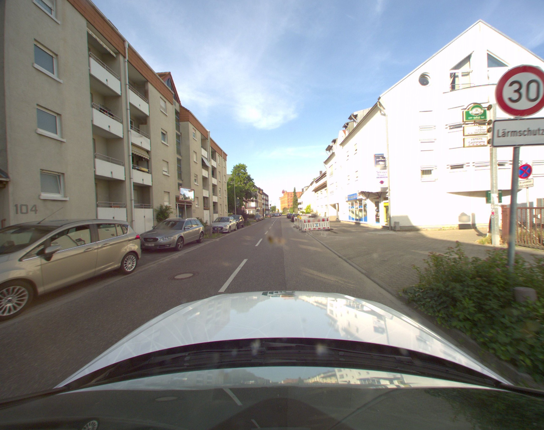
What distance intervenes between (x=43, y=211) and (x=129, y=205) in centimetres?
504

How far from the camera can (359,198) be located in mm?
19948

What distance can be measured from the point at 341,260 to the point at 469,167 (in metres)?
13.6

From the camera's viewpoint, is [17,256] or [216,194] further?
[216,194]

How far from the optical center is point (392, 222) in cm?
1429

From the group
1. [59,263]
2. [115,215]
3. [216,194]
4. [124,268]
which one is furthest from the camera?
[216,194]

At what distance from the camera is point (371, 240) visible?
1057cm

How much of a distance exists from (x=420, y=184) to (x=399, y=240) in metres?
6.78

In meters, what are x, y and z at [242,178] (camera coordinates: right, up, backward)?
(-9.85, 10.54, -60.98)

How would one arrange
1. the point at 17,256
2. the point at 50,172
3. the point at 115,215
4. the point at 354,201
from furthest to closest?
the point at 354,201 > the point at 115,215 > the point at 50,172 > the point at 17,256

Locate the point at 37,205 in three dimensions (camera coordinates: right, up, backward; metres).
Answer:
(-10.03, 0.36, -8.57)

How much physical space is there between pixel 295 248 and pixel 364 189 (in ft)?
41.8

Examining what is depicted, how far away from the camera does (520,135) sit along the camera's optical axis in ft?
8.03

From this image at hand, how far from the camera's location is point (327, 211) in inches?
1384

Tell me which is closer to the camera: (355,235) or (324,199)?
(355,235)

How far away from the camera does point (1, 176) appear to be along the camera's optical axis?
759 centimetres

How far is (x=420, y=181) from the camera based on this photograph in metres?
14.2

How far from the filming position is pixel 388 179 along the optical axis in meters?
14.3

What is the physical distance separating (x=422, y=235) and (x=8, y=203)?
1880 cm

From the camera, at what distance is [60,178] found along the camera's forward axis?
970 cm

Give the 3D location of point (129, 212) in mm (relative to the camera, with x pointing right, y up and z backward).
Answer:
(-9925, 90, -13822)

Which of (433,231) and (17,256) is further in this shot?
(433,231)

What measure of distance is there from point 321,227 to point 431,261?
14083mm
